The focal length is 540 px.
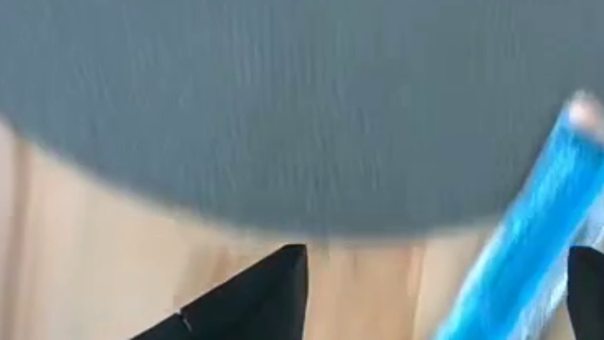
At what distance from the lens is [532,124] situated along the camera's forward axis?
190 millimetres

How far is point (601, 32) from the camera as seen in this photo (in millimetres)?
186

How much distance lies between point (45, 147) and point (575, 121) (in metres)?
0.190

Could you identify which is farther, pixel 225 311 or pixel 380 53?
pixel 380 53

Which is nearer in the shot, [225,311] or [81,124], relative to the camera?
[225,311]

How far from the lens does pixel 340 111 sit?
0.193 metres

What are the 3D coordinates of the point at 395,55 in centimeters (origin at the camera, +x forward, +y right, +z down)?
(19.0, 3.4, -4.1)

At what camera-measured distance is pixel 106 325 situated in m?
0.204

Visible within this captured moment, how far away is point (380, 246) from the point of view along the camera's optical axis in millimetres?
197

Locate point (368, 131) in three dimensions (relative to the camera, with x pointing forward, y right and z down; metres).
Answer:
(0.193, 0.025, -0.014)

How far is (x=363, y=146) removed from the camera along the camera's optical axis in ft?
0.635

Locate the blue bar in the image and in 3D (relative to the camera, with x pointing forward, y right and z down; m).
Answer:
(517, 278), at (0.187, 0.079, 0.040)

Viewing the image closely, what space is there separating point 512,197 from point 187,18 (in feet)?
0.438

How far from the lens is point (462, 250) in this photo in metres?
0.196

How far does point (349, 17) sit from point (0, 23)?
116mm

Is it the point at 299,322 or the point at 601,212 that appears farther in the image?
the point at 601,212

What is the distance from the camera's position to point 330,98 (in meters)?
0.193
